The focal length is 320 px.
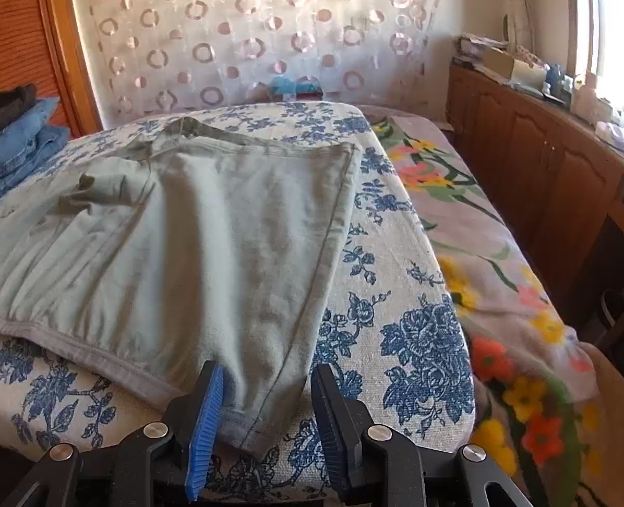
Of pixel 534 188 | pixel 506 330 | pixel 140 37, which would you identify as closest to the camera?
pixel 506 330

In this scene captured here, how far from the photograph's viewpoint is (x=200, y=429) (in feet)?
0.237

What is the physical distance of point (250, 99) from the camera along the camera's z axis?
193.0 cm

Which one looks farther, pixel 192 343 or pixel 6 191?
pixel 6 191

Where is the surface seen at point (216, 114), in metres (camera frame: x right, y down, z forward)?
(-0.131, -0.204, 0.420)

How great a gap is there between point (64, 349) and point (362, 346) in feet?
0.494

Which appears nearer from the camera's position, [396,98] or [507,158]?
[507,158]

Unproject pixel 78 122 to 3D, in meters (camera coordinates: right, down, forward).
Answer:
(-1.024, -0.639, 1.091)

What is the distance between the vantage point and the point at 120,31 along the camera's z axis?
149.3cm

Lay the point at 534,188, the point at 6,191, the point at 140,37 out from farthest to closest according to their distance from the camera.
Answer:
the point at 140,37 → the point at 534,188 → the point at 6,191

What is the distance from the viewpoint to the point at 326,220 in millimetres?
204

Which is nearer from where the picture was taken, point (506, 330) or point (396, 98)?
point (506, 330)

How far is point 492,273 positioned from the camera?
1.797ft

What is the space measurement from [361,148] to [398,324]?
20.9 centimetres

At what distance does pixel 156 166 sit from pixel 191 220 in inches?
4.56

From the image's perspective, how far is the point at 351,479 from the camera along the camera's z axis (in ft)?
0.200

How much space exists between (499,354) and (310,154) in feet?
1.281

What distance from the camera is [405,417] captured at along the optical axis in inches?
4.46

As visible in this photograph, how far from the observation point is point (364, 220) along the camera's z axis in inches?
8.35

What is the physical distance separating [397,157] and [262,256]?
0.882m

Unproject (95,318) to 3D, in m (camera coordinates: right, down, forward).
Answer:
(-0.114, 0.032, 0.139)

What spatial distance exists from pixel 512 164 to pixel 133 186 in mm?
1545

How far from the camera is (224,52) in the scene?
1707 millimetres
